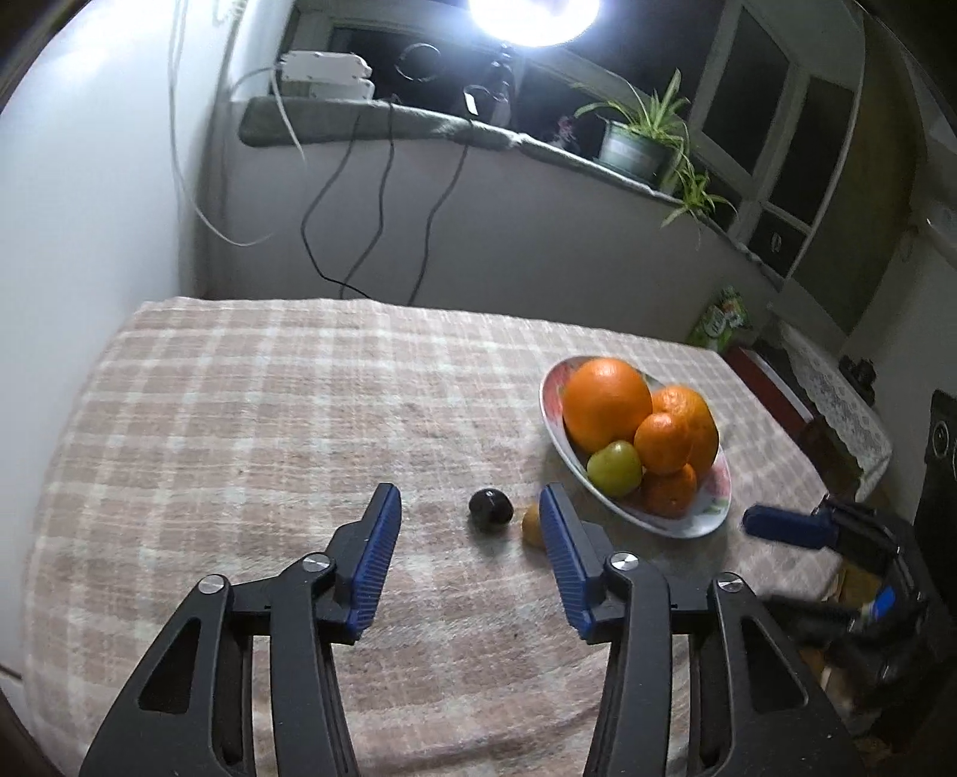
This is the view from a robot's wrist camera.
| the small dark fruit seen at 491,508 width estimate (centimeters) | 2.3 |
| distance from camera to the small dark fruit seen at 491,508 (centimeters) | 18.9 |
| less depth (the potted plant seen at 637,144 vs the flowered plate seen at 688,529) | flowered plate |
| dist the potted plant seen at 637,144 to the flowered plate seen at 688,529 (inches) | 28.6 |
